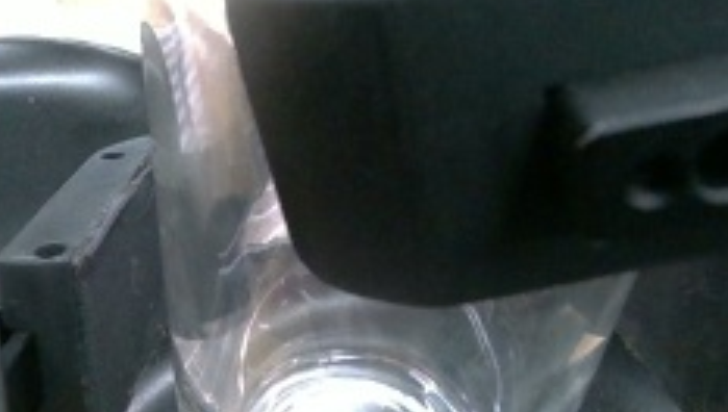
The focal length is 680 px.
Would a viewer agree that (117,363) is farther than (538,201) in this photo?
Yes

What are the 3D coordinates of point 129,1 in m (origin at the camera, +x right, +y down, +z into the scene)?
(-0.162, -0.141, 0.449)

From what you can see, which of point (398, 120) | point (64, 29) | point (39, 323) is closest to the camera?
point (398, 120)

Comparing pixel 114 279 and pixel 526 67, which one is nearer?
pixel 526 67

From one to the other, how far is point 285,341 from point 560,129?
0.138 ft

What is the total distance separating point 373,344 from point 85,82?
0.31 meters

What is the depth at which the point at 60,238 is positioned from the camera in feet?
0.23

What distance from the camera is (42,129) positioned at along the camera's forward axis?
0.31 meters

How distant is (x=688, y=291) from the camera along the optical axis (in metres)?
0.08

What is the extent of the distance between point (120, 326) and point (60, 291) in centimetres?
1.1

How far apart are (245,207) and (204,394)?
31 millimetres

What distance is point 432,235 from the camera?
38 millimetres

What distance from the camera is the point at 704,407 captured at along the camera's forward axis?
8.1cm

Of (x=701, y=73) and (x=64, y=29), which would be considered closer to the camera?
(x=701, y=73)

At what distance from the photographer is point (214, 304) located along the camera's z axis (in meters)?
0.07

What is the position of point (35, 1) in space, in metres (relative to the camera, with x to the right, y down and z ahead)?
(-0.222, -0.138, 0.433)

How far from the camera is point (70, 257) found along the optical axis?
66mm

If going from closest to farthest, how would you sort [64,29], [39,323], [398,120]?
1. [398,120]
2. [39,323]
3. [64,29]

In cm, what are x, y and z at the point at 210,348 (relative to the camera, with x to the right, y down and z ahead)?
(-1.7, 1.6, 7.7)

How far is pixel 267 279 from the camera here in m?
0.07

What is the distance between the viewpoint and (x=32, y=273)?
0.07m

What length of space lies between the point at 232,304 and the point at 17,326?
22mm
